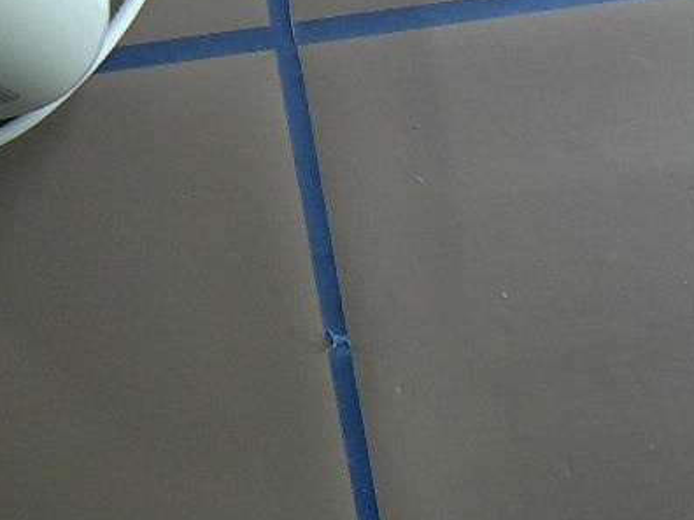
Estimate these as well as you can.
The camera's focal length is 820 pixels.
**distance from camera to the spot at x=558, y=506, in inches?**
14.1

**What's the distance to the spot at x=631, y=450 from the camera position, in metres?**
0.360

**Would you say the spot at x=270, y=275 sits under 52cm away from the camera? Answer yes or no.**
Yes.

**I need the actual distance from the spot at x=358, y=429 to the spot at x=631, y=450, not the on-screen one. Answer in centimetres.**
12.5

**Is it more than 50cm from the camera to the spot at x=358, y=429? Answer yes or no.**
No.

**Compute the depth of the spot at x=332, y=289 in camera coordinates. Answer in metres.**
0.354

